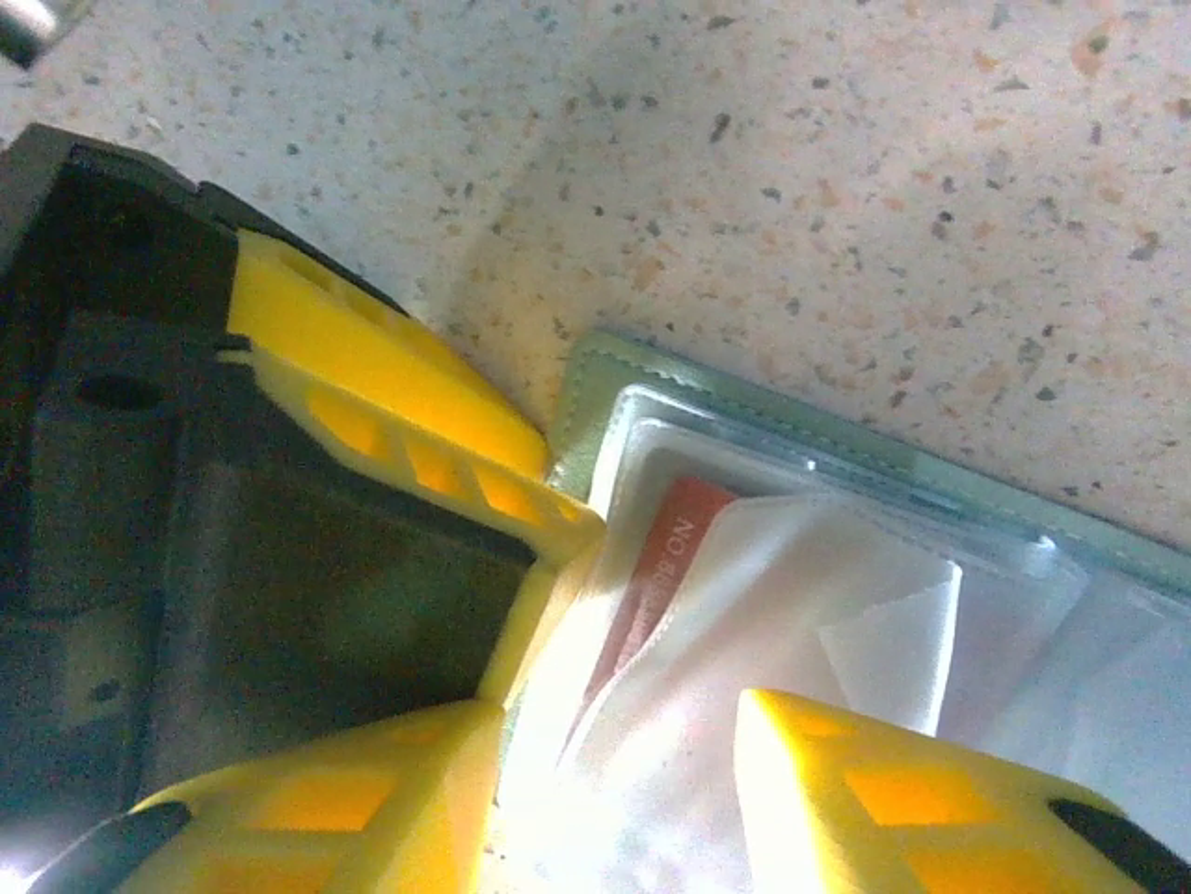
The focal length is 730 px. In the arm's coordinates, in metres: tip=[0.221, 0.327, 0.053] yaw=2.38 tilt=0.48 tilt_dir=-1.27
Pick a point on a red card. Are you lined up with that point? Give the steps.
Red card: pixel (652, 568)
Where the gripper would land: (700, 603)
Error right in the picture: about -0.009 m
Error up in the picture: about 0.005 m
Picture right, in the arm's axes = (cos(yaw), sin(yaw)) = (cos(2.38), sin(2.38)) = (-0.724, 0.690)
Picture up, in the arm's axes = (-sin(yaw), cos(yaw)) = (-0.690, -0.724)
Move = error right * picture right + error up * picture up = -0.009 * (-0.724, 0.690) + 0.005 * (-0.690, -0.724) = (0.003, -0.010) m
New position = tip + move = (0.221, 0.327) + (0.003, -0.010) = (0.224, 0.317) m
Length of the move = sqrt(0.003^2 + (-0.010)^2) = 0.010 m
Lined up (within 0.02 m)? 0.010 < 0.02, so yes
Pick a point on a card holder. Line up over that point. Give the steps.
Card holder: pixel (745, 401)
Where the gripper would land: (700, 603)
Error right in the picture: about 0.007 m
Error up in the picture: about 0.037 m
Picture right, in the arm's axes = (cos(yaw), sin(yaw)) = (cos(2.38), sin(2.38)) = (-0.724, 0.690)
Picture up, in the arm's axes = (-sin(yaw), cos(yaw)) = (-0.690, -0.724)
Move = error right * picture right + error up * picture up = 0.007 * (-0.724, 0.690) + 0.037 * (-0.690, -0.724) = (-0.031, -0.022) m
New position = tip + move = (0.221, 0.327) + (-0.031, -0.022) = (0.190, 0.305) m
Length of the move = sqrt((-0.031)^2 + (-0.022)^2) = 0.038 m
Lined up before the move (within 0.02 m)? 0.038 >= 0.02, so no
